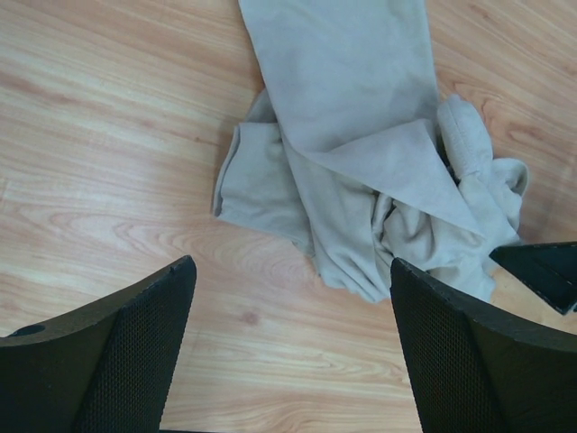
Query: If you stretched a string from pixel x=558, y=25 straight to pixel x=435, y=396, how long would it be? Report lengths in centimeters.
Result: approx. 41.3 centimeters
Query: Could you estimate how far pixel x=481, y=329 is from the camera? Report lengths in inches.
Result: approx. 3.0 inches
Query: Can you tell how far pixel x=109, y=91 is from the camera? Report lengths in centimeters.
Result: approx. 24.6 centimeters
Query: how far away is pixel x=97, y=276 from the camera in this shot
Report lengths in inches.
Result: approx. 10.5 inches
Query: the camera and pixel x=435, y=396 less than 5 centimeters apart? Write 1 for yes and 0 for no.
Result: 0
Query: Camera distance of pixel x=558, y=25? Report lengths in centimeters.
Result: approx. 34.8 centimeters
